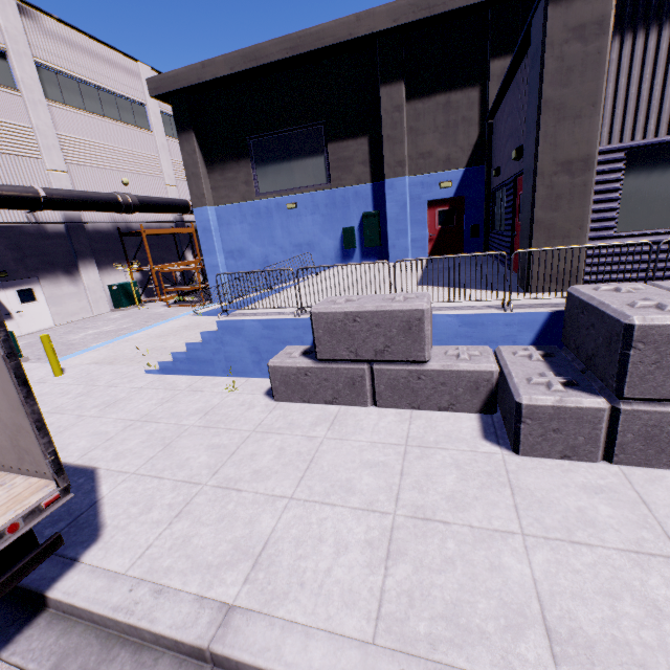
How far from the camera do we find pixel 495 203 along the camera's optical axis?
13.0 metres

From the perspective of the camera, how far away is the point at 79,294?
723 inches

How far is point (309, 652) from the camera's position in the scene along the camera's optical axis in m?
2.52

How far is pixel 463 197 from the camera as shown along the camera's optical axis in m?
14.0

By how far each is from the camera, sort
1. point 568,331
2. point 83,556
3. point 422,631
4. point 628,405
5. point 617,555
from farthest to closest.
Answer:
point 568,331 → point 628,405 → point 83,556 → point 617,555 → point 422,631

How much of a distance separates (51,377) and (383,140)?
14.3 metres

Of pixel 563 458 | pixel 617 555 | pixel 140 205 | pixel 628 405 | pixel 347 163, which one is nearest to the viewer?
pixel 617 555

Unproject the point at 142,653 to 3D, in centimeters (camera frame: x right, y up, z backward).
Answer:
(-162, -268, -282)

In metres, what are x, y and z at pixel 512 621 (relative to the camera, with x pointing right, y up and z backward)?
(1.38, -2.22, -2.60)

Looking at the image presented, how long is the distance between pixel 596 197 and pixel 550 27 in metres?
2.93

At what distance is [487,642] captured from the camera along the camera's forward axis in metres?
2.49

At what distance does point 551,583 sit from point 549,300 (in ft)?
15.8

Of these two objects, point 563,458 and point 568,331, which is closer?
point 563,458

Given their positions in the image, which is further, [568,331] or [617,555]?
[568,331]

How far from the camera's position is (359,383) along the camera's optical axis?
230 inches

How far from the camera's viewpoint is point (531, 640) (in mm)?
2475

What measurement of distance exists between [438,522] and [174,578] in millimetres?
2673

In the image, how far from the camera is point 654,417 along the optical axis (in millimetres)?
3756

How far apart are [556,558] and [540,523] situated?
375 mm

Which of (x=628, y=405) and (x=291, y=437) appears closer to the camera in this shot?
(x=628, y=405)

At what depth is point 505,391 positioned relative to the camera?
194 inches

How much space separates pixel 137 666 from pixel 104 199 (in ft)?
70.1

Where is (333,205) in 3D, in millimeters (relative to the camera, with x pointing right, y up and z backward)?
(-74, 6094, -15789)
